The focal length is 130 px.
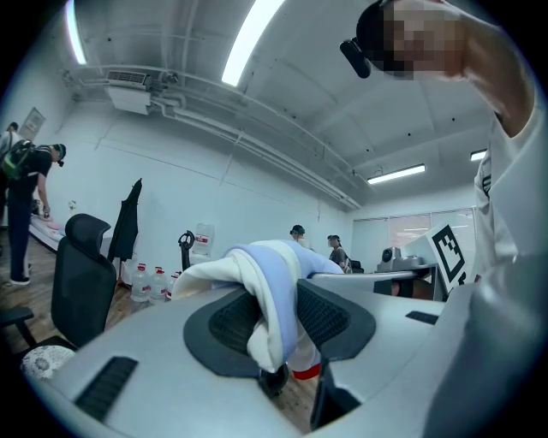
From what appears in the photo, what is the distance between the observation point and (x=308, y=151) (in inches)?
118.27

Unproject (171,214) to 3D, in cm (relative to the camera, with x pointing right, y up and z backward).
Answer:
(-152.0, 3.2, -163.1)

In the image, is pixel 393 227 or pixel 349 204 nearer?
pixel 393 227

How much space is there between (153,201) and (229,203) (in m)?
1.201

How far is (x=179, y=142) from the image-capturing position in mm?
1720

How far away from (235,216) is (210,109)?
204.1 centimetres

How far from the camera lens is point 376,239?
2792mm

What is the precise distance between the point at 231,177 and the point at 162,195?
1161mm

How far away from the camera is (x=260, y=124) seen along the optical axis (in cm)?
234.5

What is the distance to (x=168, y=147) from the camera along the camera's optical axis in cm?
162.5

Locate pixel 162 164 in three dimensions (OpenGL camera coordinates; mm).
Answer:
(-1757, 817, -1579)

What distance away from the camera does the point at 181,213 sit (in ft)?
5.613

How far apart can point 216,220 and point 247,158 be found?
1.302m

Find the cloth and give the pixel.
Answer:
[272, 302]

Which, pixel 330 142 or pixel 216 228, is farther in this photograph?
pixel 330 142

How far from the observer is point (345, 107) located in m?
1.611

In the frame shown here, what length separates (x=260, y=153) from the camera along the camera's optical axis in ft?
6.774

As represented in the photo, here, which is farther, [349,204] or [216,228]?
[349,204]
